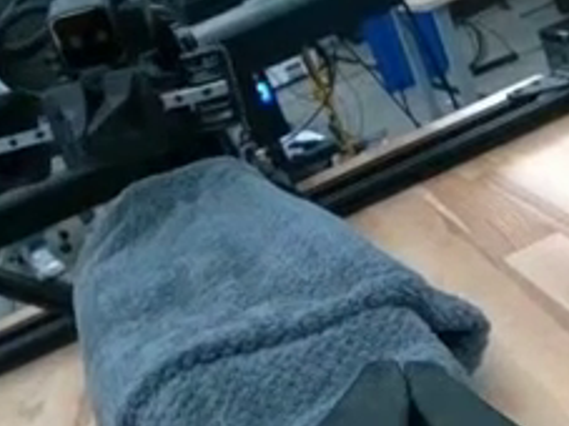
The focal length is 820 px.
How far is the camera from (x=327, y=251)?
0.430 meters

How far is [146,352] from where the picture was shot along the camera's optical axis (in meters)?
0.392

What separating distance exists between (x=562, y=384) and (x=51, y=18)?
419 millimetres

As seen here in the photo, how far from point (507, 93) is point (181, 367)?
585 mm

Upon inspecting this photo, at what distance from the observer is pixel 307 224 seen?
18.36 inches

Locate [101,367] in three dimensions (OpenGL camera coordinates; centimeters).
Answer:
(-9.4, -8.1, -42.8)

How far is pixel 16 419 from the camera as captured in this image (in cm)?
63.9

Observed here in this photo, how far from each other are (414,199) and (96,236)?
280mm

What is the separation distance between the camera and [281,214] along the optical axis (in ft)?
1.624

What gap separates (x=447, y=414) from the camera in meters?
0.085

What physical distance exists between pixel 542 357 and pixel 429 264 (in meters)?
0.176

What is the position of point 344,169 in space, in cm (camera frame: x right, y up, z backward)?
(6.2, 4.3, -82.2)

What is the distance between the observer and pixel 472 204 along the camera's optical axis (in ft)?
2.146

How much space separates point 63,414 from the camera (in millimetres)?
611

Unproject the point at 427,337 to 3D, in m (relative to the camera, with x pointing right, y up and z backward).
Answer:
(0.065, -0.056, -0.360)

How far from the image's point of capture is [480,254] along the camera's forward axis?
1.840ft
